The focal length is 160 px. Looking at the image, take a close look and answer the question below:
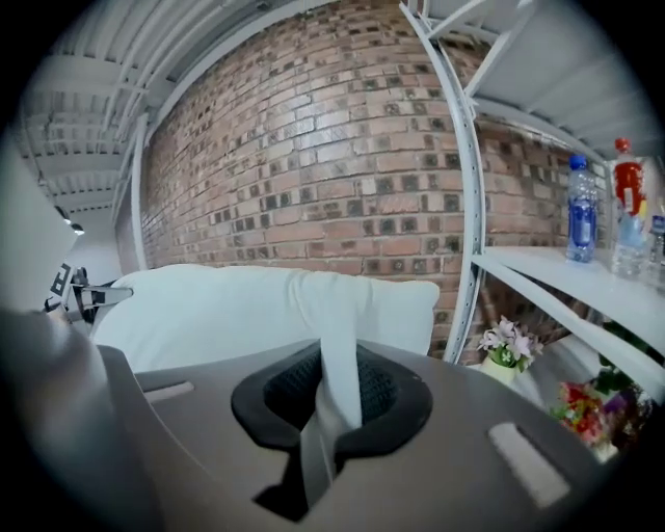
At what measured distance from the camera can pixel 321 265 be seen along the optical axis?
0.528m

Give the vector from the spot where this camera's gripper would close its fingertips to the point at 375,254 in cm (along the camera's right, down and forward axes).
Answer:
(13.1, -7.6, 36.5)

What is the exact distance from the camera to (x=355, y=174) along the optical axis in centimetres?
43.2

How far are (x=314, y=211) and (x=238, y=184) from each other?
374mm

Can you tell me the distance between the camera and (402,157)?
38.5 cm

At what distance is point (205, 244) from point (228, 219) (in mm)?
248

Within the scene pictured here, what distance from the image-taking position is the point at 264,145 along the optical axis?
0.487 m

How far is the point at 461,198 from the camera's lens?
364mm

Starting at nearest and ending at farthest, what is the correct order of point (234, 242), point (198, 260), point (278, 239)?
point (278, 239)
point (234, 242)
point (198, 260)

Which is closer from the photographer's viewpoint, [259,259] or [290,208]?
[290,208]

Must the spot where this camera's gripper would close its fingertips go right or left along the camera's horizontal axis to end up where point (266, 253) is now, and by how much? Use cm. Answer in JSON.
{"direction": "left", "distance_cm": 26.0}

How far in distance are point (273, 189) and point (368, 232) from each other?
36.7cm

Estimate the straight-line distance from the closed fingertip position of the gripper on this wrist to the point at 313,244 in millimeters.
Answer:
433

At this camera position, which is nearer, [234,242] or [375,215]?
[375,215]

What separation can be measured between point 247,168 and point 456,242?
2.571 feet

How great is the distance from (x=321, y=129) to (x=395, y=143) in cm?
24.1

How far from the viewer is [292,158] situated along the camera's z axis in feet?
1.546

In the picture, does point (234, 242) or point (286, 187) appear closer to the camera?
point (286, 187)

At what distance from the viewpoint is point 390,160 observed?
1.301 ft

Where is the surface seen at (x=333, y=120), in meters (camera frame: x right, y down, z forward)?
(-0.007, -0.457, 0.405)

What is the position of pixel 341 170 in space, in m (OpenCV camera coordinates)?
(0.019, -0.277, 0.441)

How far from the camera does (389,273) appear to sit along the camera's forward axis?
473mm

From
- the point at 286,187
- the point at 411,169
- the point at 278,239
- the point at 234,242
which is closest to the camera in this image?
the point at 411,169

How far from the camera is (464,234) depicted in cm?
32.2

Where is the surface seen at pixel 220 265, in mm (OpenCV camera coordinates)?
(-568, 20, 680)

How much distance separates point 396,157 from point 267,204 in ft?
1.508
